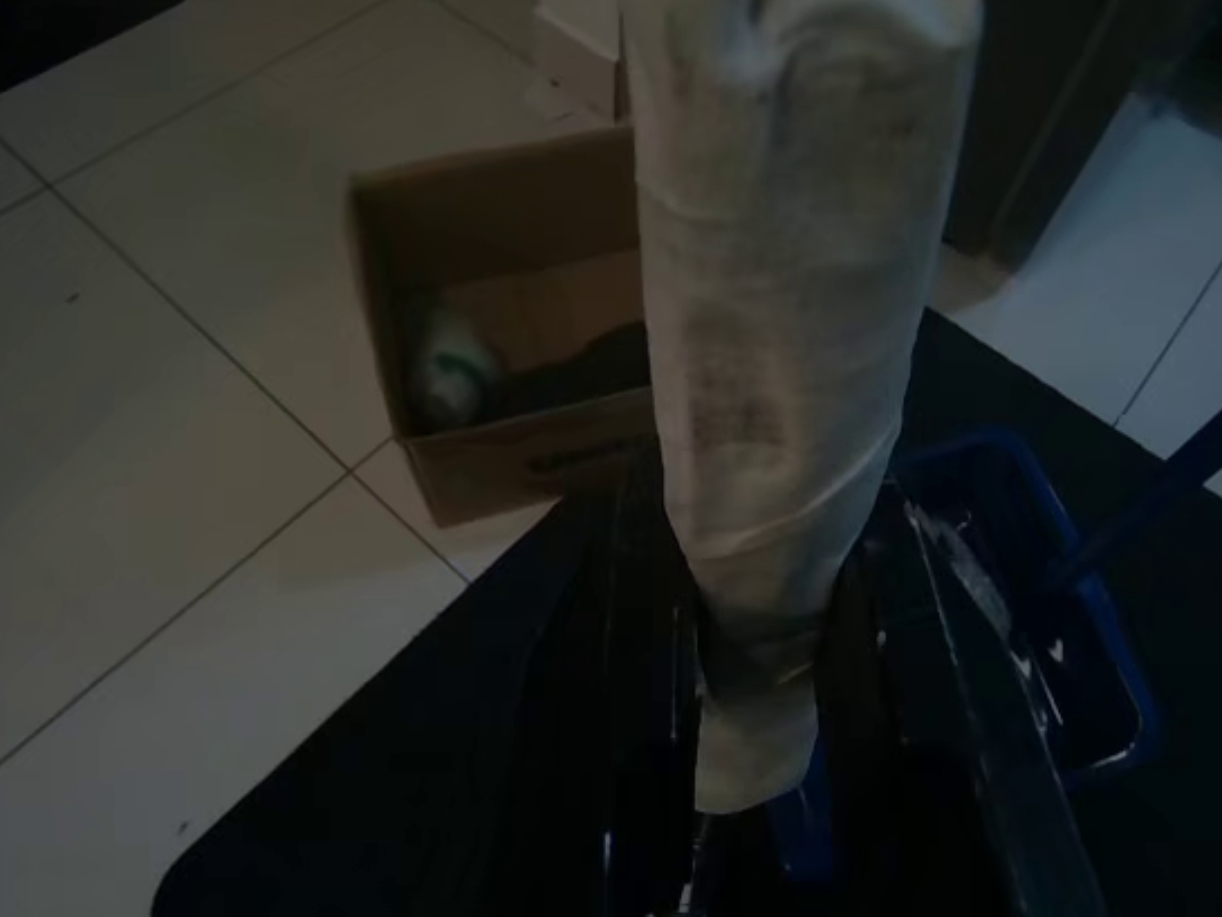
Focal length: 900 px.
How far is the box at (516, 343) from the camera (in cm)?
80.5
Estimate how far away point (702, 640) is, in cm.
7.9
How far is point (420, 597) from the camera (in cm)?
77.2
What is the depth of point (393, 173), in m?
0.783
